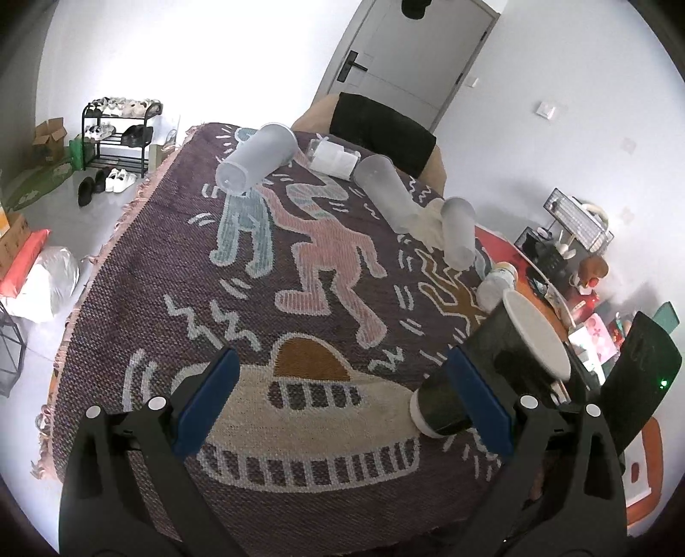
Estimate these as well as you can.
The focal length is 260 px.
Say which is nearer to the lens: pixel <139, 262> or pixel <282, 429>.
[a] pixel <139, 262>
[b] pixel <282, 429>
[b] pixel <282, 429>
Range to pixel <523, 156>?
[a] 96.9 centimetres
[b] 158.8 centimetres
[a] 96.9 centimetres
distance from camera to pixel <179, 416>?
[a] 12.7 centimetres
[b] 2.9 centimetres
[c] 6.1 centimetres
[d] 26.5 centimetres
[c] 6.1 centimetres
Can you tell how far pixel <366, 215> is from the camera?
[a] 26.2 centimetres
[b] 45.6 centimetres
[b] 45.6 centimetres
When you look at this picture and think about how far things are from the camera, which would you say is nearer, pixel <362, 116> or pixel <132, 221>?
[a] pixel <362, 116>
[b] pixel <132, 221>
[b] pixel <132, 221>
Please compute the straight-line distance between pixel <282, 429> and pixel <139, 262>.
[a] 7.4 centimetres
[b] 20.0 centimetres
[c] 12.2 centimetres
[b] 20.0 centimetres
